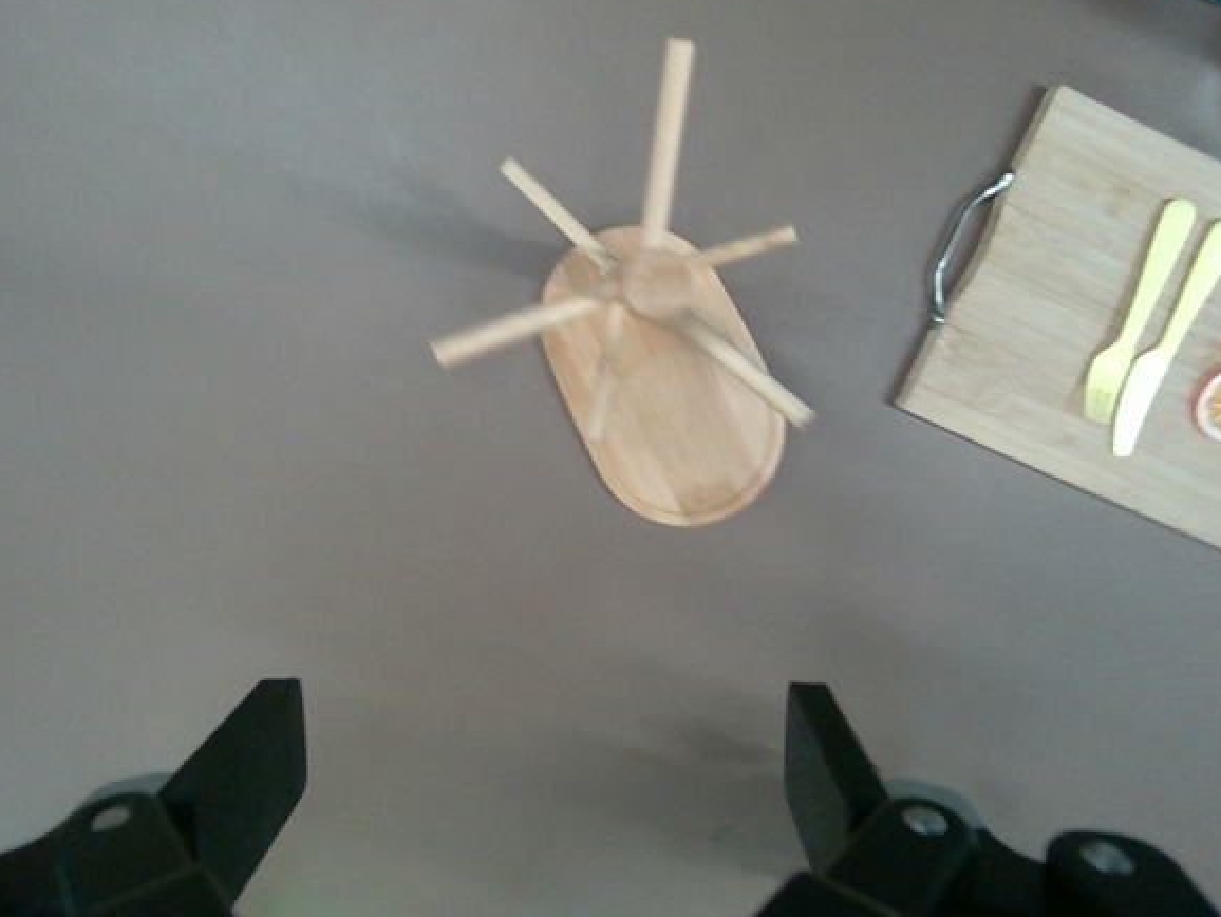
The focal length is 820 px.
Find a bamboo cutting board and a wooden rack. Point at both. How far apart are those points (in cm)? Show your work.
Bamboo cutting board: pixel (1012, 358), depth ≈ 57.4 cm
Wooden rack: pixel (662, 389), depth ≈ 57.6 cm
Difference across the image ≈ 24.8 cm
Depth difference = 57.6 - 57.4 = 0.2 cm
Distance = sqrt(difference across the image^2 + depth difference^2) = sqrt(24.8^2 + 0.2^2) = 24.8 cm
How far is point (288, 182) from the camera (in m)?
0.56
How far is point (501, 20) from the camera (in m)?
0.54
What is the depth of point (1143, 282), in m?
0.56
